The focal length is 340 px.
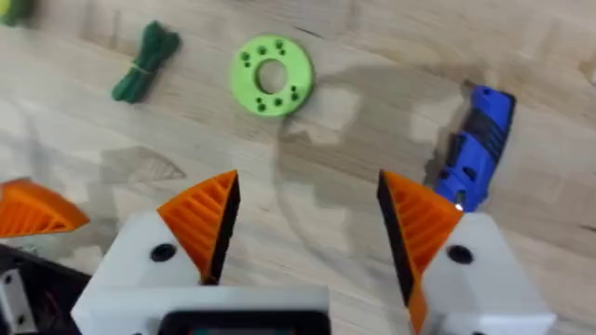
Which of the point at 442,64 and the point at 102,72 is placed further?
the point at 102,72

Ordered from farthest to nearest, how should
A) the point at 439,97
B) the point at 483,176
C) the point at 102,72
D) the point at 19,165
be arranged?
the point at 19,165
the point at 102,72
the point at 439,97
the point at 483,176

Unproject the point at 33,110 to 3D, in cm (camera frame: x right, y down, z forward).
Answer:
(-33.0, -6.4, 41.8)

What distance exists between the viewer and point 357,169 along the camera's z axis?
15.66 inches

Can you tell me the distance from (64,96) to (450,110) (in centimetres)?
45.4

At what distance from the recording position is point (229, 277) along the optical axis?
17.18 inches

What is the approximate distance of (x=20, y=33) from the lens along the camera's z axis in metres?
0.404

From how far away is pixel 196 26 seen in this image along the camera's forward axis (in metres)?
0.385

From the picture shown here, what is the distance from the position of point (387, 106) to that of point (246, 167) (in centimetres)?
17.8

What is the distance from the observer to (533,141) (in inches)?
14.80

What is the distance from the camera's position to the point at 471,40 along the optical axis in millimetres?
364

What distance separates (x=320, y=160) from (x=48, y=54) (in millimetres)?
347

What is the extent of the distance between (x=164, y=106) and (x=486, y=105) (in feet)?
1.161

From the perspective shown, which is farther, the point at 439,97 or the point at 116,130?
the point at 116,130

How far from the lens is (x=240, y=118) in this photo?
1.308ft

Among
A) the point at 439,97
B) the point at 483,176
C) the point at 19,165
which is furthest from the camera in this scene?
the point at 19,165

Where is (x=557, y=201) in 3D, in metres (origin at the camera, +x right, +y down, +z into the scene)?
(0.288, 0.045, 0.385)

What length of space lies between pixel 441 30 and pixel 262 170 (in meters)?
0.252

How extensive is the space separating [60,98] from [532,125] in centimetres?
54.7

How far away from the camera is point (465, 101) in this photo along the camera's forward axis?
375mm

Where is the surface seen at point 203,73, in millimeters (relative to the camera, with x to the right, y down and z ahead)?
(-114, -103, 393)

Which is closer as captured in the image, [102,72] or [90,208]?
[102,72]

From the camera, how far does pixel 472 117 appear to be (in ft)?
1.155
